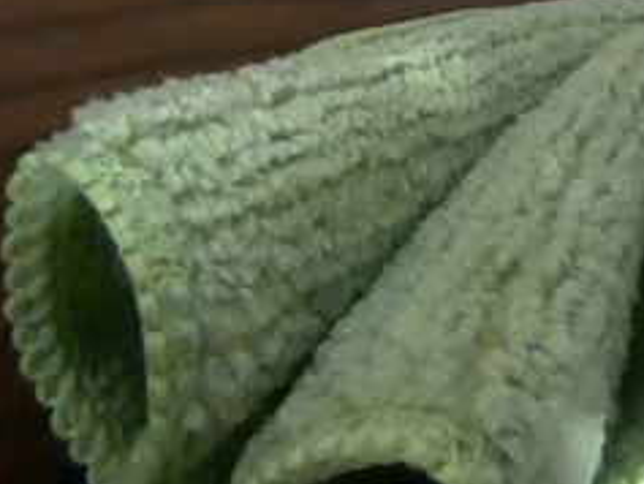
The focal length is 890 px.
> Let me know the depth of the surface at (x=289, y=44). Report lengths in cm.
12.1
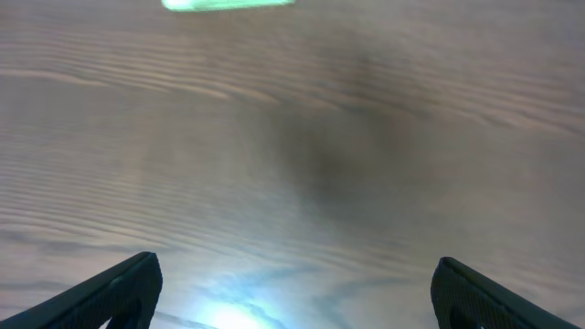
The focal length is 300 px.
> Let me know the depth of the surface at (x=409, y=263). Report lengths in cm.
30.4
